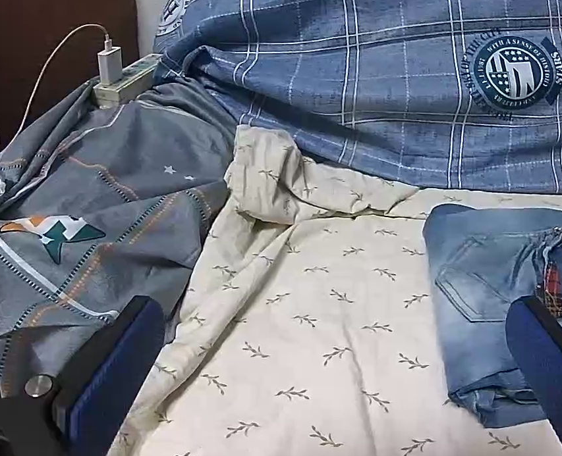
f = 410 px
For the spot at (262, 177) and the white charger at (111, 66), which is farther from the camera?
The white charger at (111, 66).
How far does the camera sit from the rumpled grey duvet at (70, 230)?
36.2 cm.
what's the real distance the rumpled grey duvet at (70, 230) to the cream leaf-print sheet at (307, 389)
26.5 cm.
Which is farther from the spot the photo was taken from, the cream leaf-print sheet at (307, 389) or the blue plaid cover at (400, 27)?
The blue plaid cover.
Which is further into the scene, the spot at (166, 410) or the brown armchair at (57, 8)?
The brown armchair at (57, 8).
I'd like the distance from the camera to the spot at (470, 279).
32.4 cm.
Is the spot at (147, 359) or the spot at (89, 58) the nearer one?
The spot at (147, 359).
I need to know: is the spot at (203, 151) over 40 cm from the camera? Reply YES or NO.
YES.
